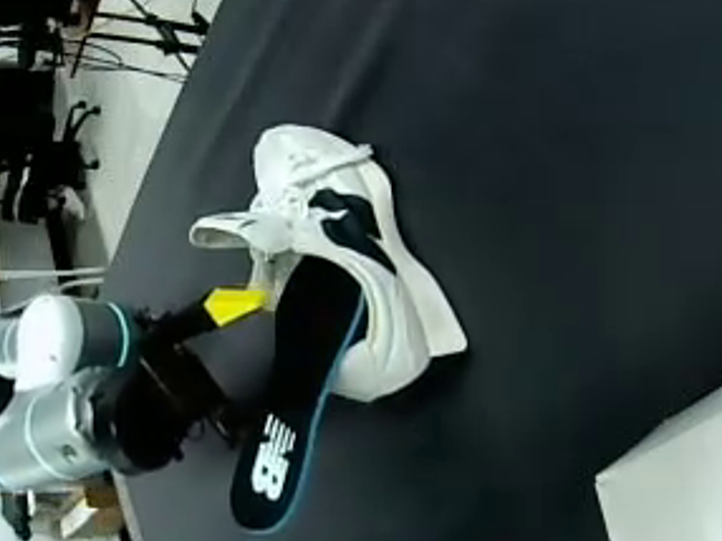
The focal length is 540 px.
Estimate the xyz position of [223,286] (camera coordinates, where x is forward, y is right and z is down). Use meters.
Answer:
(0.672, -0.177, 0.020)

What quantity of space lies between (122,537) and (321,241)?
312.0cm

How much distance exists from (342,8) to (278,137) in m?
0.157

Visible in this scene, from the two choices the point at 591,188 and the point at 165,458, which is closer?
the point at 591,188

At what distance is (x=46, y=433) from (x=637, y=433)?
1.620 feet

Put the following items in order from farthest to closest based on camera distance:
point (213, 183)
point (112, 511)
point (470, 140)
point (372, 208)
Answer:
point (112, 511)
point (213, 183)
point (372, 208)
point (470, 140)

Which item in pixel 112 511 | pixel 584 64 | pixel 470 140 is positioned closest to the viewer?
pixel 584 64

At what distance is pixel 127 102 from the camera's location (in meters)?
2.839

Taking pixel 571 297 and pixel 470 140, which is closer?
pixel 571 297

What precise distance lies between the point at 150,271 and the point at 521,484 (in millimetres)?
688

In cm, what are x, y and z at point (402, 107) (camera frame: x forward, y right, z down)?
(45.8, 4.3, -14.3)

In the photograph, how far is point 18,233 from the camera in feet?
11.665

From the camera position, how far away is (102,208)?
3180mm

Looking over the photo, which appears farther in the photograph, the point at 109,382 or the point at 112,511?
the point at 112,511

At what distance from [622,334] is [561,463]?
0.101 m

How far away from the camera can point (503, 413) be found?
15.38 inches

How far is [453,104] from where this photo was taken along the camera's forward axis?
1.381ft

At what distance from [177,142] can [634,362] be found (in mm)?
673

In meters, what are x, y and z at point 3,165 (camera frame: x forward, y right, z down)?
(2.958, -2.293, -0.821)

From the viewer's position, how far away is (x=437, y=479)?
0.431 metres

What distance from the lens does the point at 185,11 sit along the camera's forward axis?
2.254 m

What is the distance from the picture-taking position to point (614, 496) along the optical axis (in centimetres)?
20.6

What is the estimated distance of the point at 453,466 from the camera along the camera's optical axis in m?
0.419
